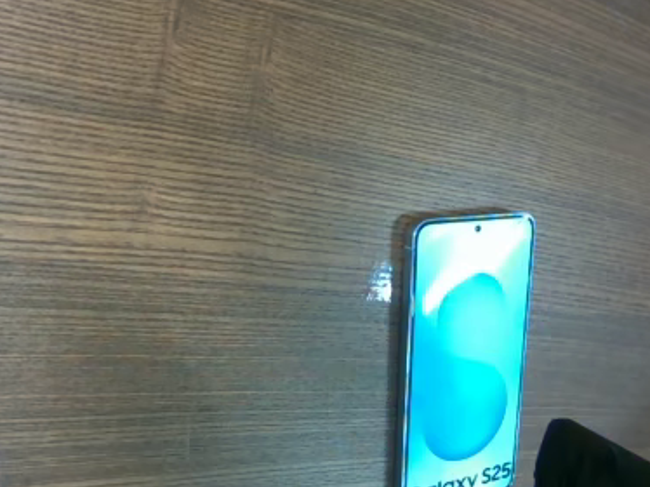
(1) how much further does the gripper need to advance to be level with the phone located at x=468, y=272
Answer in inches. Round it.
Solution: Roughly 6 inches.
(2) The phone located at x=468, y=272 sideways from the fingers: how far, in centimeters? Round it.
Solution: Roughly 9 centimeters right.
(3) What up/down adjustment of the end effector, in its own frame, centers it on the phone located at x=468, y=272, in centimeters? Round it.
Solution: You'd move 5 centimeters down.
